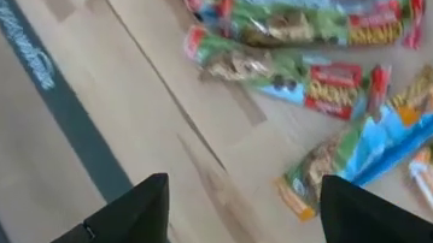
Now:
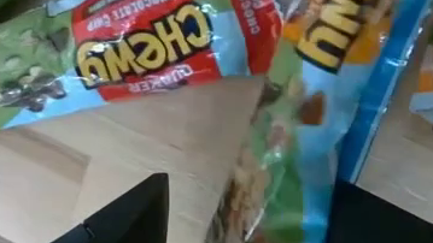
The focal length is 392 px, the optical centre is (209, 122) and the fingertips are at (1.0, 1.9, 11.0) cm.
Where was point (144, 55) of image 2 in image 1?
[329, 95]
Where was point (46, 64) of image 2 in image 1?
[295, 76]
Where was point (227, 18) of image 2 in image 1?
[364, 100]
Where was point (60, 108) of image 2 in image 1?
[286, 95]
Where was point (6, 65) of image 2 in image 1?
[282, 68]
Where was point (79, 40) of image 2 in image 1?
[312, 76]
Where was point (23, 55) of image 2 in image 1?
[289, 69]
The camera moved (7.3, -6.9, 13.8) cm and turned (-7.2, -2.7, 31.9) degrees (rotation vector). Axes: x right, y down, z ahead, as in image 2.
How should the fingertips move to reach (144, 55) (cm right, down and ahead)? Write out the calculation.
Same point in image 1: (329, 95)
Lens distortion: small
Without the rotation = (329, 95) rotated by (7.2, 2.7, -31.9) degrees = (304, -21)
Shift in x = 304 - 144 = 160 px
Pixels from centre = 304 - 209 = 95 px
Depth = (focal length × move right - pixels from centre × move ahead) / shift = (392 × 7.3 - 95 × 13.8) / 160 = (2861.6 - 1311) / 160 = 1550.6 / 160 = 9.7 cm
Right of the camera = (x - centre x) × depth / focal length = (144 - 209) × 9.7 / 392 = -1.6 cm
Down from the camera = (y - centre y) × depth / focal length = (55 - 122) × 9.7 / 392 = -1.7 cm
Offset = (right, down, depth) - fingertips = (-1.6, -1.7, 9.7) - (1.0, 1.9, 11.0) = (-2.6, -3.6, -1.3) cm
Between the fingers? no
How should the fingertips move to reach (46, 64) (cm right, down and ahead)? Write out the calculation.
Same point in image 1: (295, 76)
Lens distortion: small
Without the rotation = (295, 76) rotated by (7.2, 2.7, -31.9) degrees = (264, -19)
Shift in x = 264 - 46 = 218 px
Pixels from centre = 264 - 209 = 55 px
Depth = (focal length × move right - pixels from centre × move ahead) / shift = (392 × 7.3 - 55 × 13.8) / 218 = (2861.6 - 759) / 218 = 2102.6 / 218 = 9.6 cm
Right of the camera = (x - centre x) × depth / focal length = (46 - 209) × 9.6 / 392 = -4.0 cm
Down from the camera = (y - centre y) × depth / focal length = (64 - 122) × 9.6 / 392 = -1.4 cm
Offset = (right, down, depth) - fingertips = (-4.0, -1.4, 9.6) - (1.0, 1.9, 11.0) = (-5.0, -3.3, -1.4) cm
Between the fingers? no
